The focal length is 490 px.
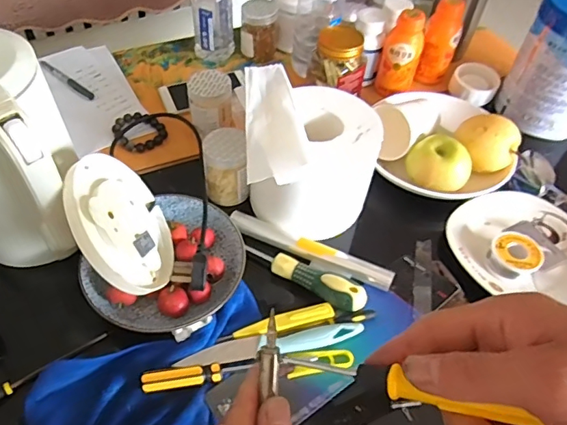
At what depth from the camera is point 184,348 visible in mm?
482

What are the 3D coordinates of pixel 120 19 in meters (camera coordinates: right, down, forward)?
(-0.418, -0.492, 1.229)

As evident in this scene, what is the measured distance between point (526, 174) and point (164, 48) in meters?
0.580

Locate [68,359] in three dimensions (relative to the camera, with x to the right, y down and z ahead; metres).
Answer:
(-0.210, 0.143, 0.455)

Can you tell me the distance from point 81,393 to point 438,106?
55.6cm

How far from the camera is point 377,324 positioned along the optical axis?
1.723ft

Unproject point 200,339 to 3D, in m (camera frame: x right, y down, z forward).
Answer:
(-0.085, 0.129, 0.488)

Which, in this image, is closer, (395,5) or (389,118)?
(389,118)

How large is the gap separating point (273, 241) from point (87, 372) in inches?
9.62

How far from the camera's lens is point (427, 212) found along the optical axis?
0.644 m

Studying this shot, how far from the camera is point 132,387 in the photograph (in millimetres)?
457

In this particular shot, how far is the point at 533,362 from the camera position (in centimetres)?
21.2

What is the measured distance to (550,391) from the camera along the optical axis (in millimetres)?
206

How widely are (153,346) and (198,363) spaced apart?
0.166 feet

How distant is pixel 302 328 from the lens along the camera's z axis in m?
0.512

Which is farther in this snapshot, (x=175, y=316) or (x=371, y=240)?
(x=371, y=240)

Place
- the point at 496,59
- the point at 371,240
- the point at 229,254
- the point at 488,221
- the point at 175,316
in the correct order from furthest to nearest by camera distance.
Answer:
the point at 496,59 > the point at 371,240 > the point at 488,221 > the point at 229,254 > the point at 175,316

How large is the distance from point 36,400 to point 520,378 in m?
0.419

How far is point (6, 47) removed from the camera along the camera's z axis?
0.425 meters

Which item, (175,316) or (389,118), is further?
(389,118)

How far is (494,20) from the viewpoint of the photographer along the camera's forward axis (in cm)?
201.0

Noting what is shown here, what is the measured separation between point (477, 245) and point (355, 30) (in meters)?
0.330

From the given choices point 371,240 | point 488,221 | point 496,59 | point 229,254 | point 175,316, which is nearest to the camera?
point 175,316
